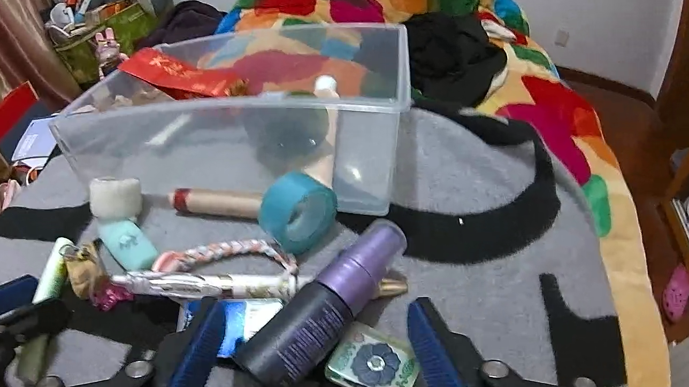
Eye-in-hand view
Suppose the teal tape roll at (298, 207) gets the label 'smaller item' and the blue flower at (375, 364) gets 'larger item'. Is that labeling mistaken?
Answer: yes
If I'm setting the blue flower at (375, 364) down, will it need more room than the teal tape roll?
Answer: no
After rotating the image 180 degrees, would the purple spray bottle at (307, 328) be shown lower than the teal tape roll?
Answer: no
